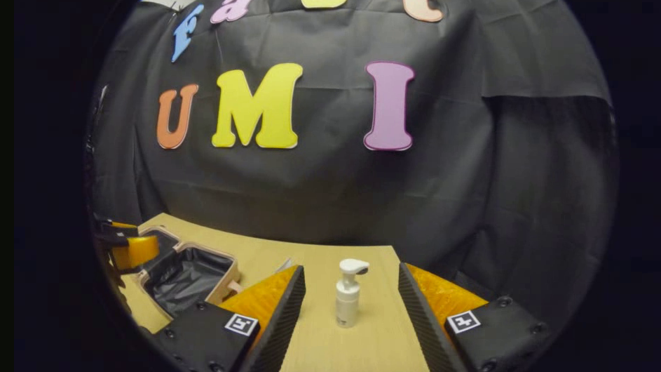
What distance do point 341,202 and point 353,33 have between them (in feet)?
2.308

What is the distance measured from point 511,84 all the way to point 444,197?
595mm

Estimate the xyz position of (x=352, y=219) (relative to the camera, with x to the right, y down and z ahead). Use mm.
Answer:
(80, 138, 791)

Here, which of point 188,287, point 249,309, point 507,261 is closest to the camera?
point 249,309

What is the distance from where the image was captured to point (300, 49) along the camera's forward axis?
64.3 centimetres

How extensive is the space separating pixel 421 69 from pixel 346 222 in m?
0.681

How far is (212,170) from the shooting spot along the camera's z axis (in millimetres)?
786

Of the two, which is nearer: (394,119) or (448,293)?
(448,293)

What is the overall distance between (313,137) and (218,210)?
1.679 ft

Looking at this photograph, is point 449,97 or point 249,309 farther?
point 449,97

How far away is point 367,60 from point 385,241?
76.0 cm

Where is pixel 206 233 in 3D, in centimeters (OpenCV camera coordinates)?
(-52.7, 23.4, 80.9)

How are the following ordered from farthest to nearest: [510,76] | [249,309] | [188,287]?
[510,76], [188,287], [249,309]

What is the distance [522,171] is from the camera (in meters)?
0.600

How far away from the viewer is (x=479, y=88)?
2.185 ft

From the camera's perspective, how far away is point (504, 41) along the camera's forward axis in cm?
48.9

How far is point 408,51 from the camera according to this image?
605mm

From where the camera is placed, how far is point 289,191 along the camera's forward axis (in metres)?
0.766

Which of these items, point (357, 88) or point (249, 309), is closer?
point (249, 309)

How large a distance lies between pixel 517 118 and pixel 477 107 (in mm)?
182

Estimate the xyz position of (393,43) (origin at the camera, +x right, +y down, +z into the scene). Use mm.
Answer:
(212, -573, 606)

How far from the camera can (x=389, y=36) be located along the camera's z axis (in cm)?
60.2

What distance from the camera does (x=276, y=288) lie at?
112 millimetres
